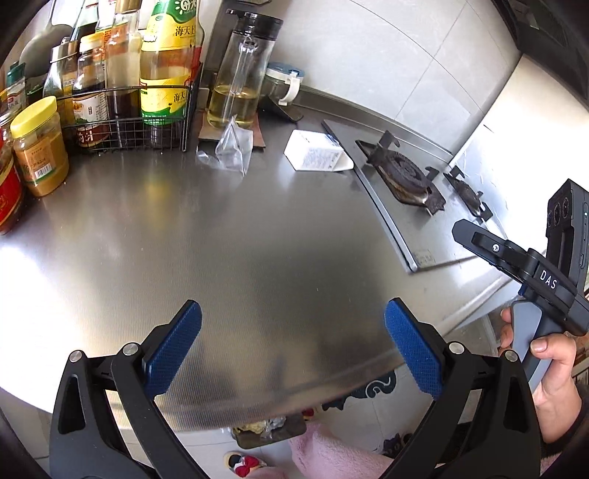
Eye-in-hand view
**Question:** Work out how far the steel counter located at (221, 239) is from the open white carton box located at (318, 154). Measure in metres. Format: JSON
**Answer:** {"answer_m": 0.191}

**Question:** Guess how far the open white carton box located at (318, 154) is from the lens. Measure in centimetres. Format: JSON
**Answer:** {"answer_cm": 31.3}

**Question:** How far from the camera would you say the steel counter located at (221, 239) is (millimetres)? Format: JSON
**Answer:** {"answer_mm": 210}

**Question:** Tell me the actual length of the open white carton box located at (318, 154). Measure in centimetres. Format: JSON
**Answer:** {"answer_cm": 9.3}

